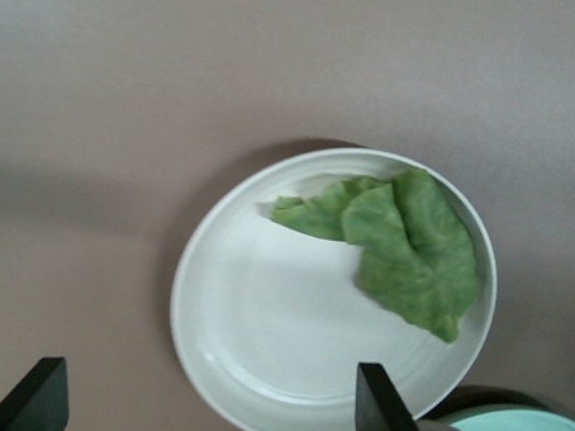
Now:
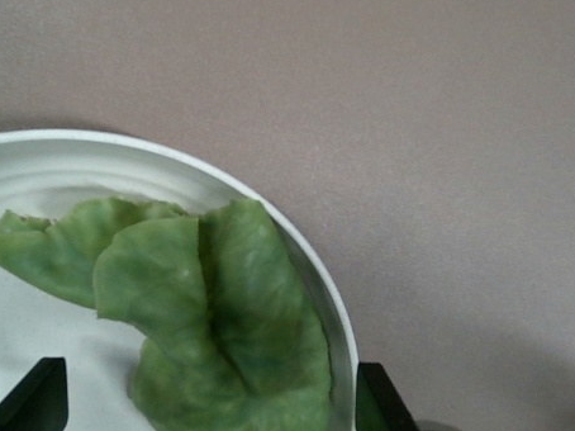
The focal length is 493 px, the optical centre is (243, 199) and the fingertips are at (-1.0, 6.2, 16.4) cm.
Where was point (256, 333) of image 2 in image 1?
[432, 239]
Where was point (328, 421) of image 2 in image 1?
[476, 283]
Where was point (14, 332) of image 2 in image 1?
[290, 258]
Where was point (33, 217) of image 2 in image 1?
[293, 197]
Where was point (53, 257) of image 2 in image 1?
[313, 217]
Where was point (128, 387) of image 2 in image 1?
[355, 279]
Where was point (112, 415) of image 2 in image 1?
[347, 296]
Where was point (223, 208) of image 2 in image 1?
[401, 174]
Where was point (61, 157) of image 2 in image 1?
[307, 164]
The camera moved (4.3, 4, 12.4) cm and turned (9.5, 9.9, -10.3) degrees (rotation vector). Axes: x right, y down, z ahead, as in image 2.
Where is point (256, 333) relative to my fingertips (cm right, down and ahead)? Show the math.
Same point in image 1: (432, 239)
Lens distortion: small
Corrected for the turn = (432, 239) rotated by (-9.5, -9.9, 10.3) degrees = (327, 344)
Disparity in x = 327 - 256 = 71 px
Pixels from centre = 327 - 243 = 84 px
Depth = (focal length * move right - pixels from centre * move ahead) / disparity = (493 * 4.3 - 84 * 12.4) / 71 = (2119.9 - 1041.6) / 71 = 1078.3 / 71 = 15.2 cm
Right of the camera = (x - centre x) * depth / focal length = (256 - 243) * 15.2 / 493 = 0.4 cm
Down from the camera = (y - centre y) * depth / focal length = (333 - 199) * 15.2 / 493 = 4.1 cm
Offset = (right, down, depth) - fingertips = (0.4, 4.1, 15.2) - (-1.0, 6.2, 16.4) = (1.4, -2.1, -1.2) cm
Between the fingers? no
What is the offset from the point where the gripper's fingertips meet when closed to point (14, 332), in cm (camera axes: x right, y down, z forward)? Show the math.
Same point in image 1: (290, 258)
Lens distortion: small
Corrected for the turn = (290, 258) rotated by (-9.5, -9.9, 10.3) degrees = (186, 343)
Disparity in x = 186 - 14 = 172 px
Pixels from centre = 186 - 243 = -57 px
Depth = (focal length * move right - pixels from centre * move ahead) / disparity = (493 * 4.3 - (-57) * 12.4) / 172 = (2119.9 - (-706.8)) / 172 = 2826.7 / 172 = 16.4 cm
Right of the camera = (x - centre x) * depth / focal length = (14 - 243) * 16.4 / 493 = -7.6 cm
Down from the camera = (y - centre y) * depth / focal length = (332 - 199) * 16.4 / 493 = 4.4 cm
Offset = (right, down, depth) - fingertips = (-7.6, 4.4, 16.4) - (-1.0, 6.2, 16.4) = (-6.6, -1.8, 0.0) cm
Between the fingers? no
